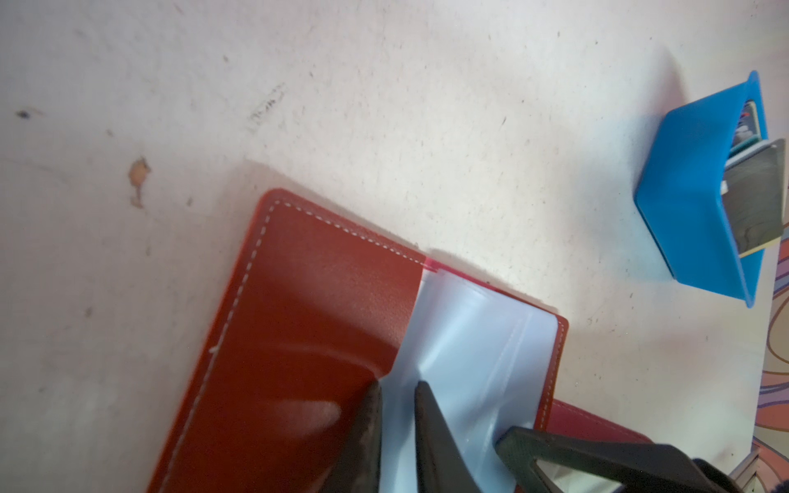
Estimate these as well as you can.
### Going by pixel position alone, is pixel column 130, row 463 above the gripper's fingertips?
No.

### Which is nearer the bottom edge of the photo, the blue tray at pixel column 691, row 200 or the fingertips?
The fingertips.

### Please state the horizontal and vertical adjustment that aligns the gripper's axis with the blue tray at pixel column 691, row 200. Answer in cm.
Right 17.3 cm / up 3.6 cm.

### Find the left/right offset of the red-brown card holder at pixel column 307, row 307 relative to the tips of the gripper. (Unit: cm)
Left 2.5 cm.

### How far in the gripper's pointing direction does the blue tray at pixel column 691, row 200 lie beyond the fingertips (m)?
0.089 m.

